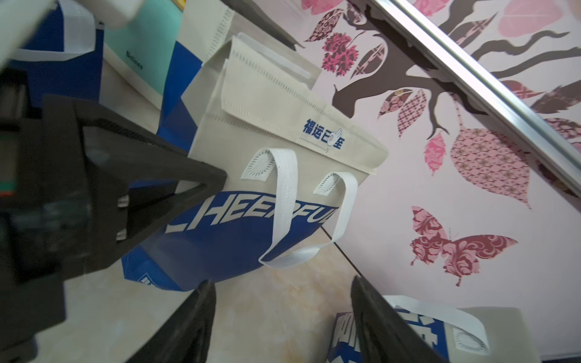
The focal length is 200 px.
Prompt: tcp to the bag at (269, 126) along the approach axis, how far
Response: 7.9 cm

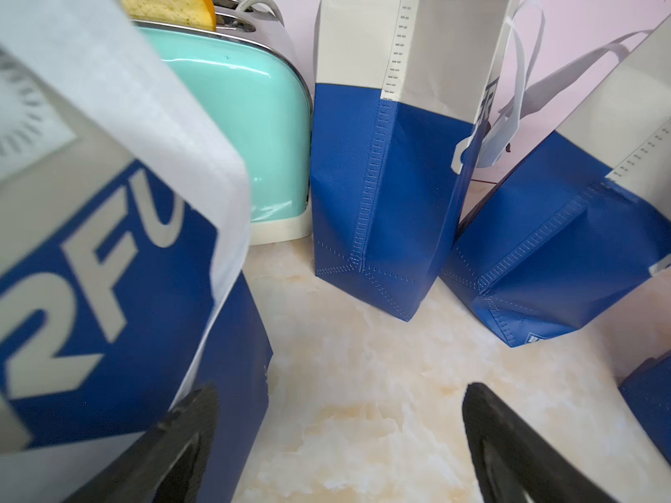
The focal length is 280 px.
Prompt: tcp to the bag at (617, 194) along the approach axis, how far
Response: 12.2 cm

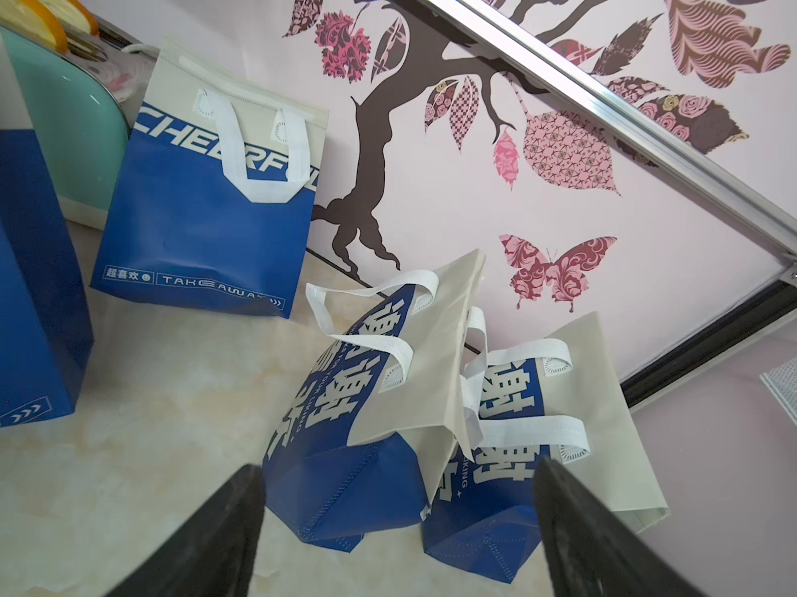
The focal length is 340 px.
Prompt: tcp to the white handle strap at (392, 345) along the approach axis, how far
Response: 14.4 cm

